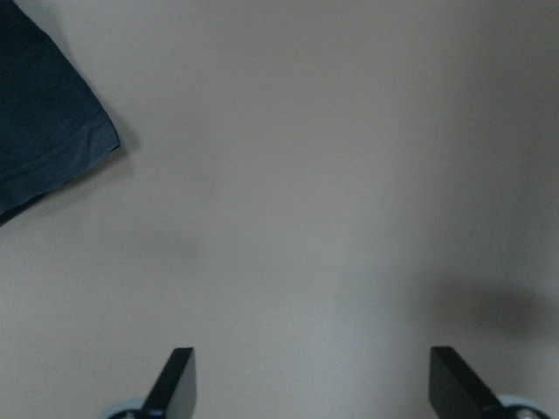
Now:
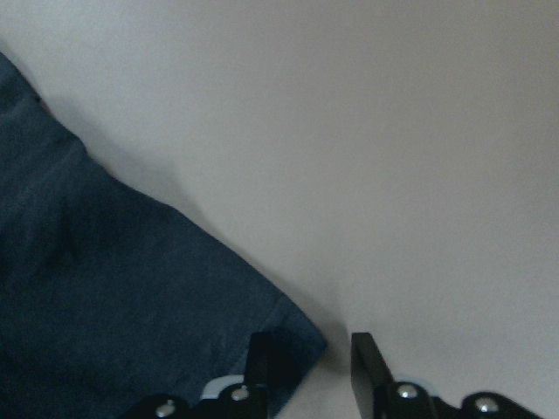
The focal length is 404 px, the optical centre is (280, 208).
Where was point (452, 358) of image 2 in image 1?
[213, 204]
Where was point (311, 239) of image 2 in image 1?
[159, 116]
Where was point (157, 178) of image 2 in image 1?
[72, 44]
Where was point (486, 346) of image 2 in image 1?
[234, 203]
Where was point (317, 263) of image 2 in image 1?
[158, 130]
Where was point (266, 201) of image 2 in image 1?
[140, 84]
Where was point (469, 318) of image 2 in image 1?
[232, 187]
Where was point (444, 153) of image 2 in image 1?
[261, 95]
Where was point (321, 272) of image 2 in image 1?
[158, 137]
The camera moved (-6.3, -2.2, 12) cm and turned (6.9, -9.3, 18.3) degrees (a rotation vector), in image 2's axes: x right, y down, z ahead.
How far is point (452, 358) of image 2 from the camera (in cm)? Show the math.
Match in image 1: (213, 204)
Lens distortion: small
With the camera's turn undone = (213, 204) rotated by (-6.9, 9.3, -18.3) degrees = (288, 263)
Disparity in x = 288 - 452 = -164 px
Pixels from centre = 288 - 280 = 8 px
Depth = (focal length * move right - pixels from centre * move ahead) / disparity = (404 * (-6.3) - 8 * 12) / (-164) = (-2545.2 - 96) / (-164) = -2641.2 / (-164) = 16.1 cm
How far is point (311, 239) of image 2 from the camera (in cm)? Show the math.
Match in image 1: (159, 116)
Lens distortion: small
With the camera's turn undone = (159, 116) rotated by (-6.9, 9.3, -18.3) degrees = (214, 198)
Disparity in x = 214 - 311 = -97 px
Pixels from centre = 214 - 280 = -66 px
Depth = (focal length * move right - pixels from centre * move ahead) / disparity = (404 * (-6.3) - (-66) * 12) / (-97) = (-2545.2 - (-792)) / (-97) = -1753.2 / (-97) = 18.1 cm
